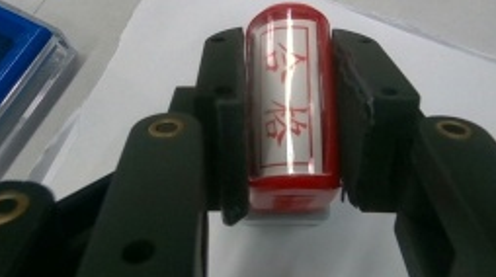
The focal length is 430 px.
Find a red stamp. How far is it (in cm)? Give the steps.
Pixel: (288, 102)
Opposite edges: (286, 2), (294, 213)
Size in the image = √((294 - 286)² + (213 - 2)²) = 211 px
Real size ≈ 5.4 cm
Depth = focal length × real size / size in the image = 430 × 5.4 / 211 = 11.0 cm
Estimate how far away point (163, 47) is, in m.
0.145
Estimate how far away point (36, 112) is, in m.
0.138
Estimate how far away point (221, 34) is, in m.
0.114
